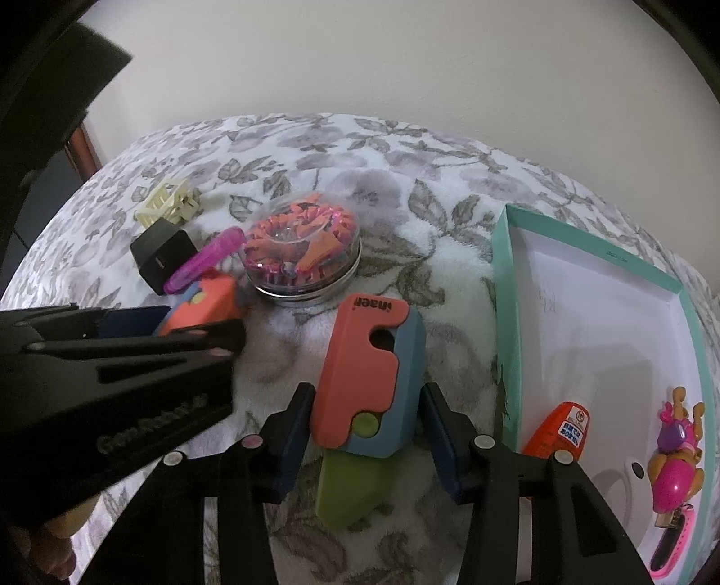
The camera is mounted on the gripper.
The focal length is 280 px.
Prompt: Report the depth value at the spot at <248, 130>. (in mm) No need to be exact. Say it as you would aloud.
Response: Two hundred ninety-seven millimetres

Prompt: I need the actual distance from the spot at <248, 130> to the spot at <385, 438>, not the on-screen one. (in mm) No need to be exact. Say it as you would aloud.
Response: Four hundred four millimetres

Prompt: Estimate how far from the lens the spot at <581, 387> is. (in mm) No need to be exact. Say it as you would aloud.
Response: One hundred eighteen millimetres

